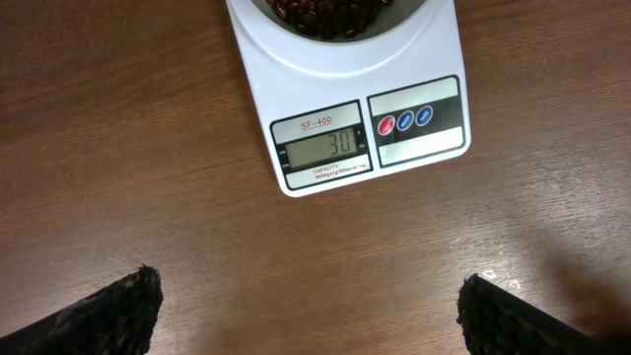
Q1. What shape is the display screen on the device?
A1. Rectangular

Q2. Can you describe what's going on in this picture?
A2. A white digital kitchen scale sits on a brown wooden surface, with a container of dark reddish-brown pieces at the top edge of the view. The scale's display reads 30. Two dark gripper fingers reach in from the bottom corners, and something blurry and brownish is at the lower right.

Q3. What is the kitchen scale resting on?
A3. A brown wooden surface

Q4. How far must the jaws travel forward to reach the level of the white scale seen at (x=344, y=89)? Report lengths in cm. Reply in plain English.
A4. The approach depth from the fingertips to the white scale seen at (x=344, y=89) is about 16.4 cm.

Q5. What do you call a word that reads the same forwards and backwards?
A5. It is called a palindrome, like "level".

